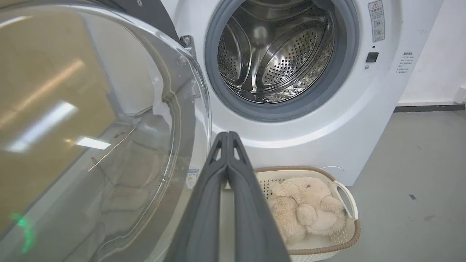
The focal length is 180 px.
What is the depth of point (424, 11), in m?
0.315
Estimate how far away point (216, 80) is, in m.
0.435
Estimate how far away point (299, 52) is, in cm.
70.7
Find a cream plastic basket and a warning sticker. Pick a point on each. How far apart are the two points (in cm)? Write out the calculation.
Cream plastic basket: pixel (326, 247), depth: about 37.7 cm
Warning sticker: pixel (406, 61), depth: about 37.2 cm
Offset across the image: about 44.7 cm
Depth offset = 37.7 - 37.2 = 0.5 cm
Total distance = sqrt(offset across the image^2 + depth offset^2) = sqrt(44.7^2 + 0.5^2) = 44.7 cm
